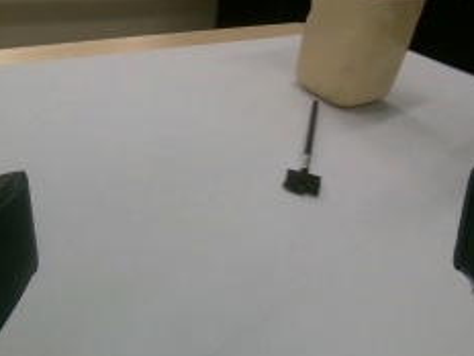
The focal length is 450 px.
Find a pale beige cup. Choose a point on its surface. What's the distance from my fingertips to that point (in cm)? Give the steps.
Where the fingertips would meet: at (238, 187), depth ≈ 11.4 cm
Pale beige cup: at (364, 17), depth ≈ 38.7 cm
Ahead = object depth − fingertip depth = 38.7 − 11.4 = 27.3 cm
Right of the fingertips ≈ 13.4 cm
Down from the fingertips ≈ -13.1 cm
Total distance = √(ahead² + right² + down²) = √(27.3² + 13.4² + (-13.1)²) = 33.1 cm
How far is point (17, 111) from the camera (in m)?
0.35
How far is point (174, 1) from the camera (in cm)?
179.8
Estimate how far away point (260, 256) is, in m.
0.25
